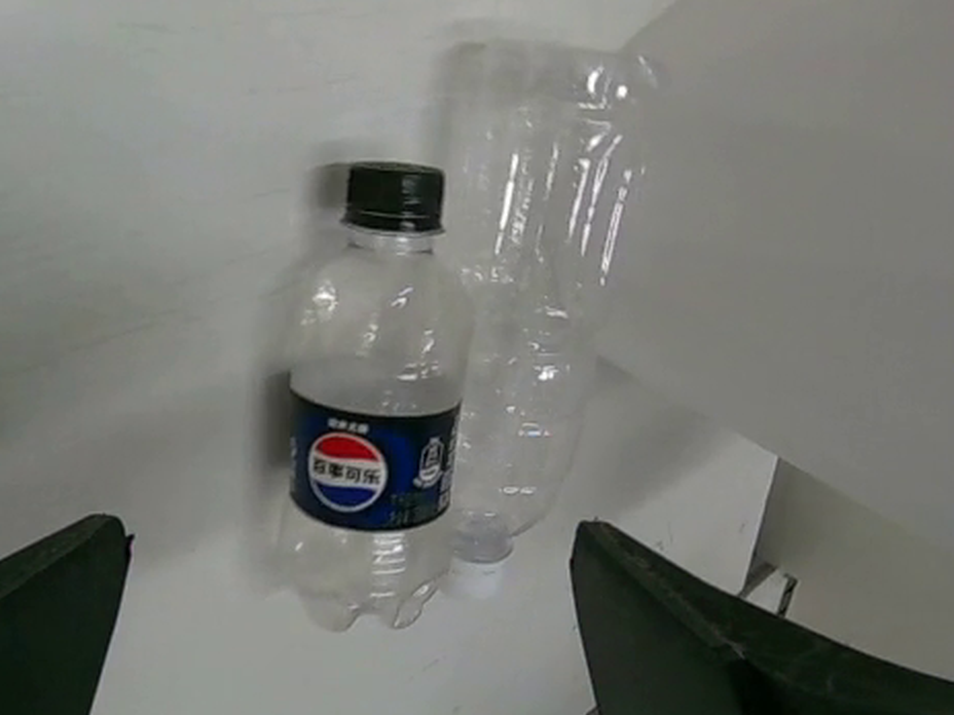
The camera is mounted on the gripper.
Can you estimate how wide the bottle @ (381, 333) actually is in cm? About 5.4 centimeters.
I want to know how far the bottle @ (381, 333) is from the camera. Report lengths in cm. Roughly 24.8 centimeters.
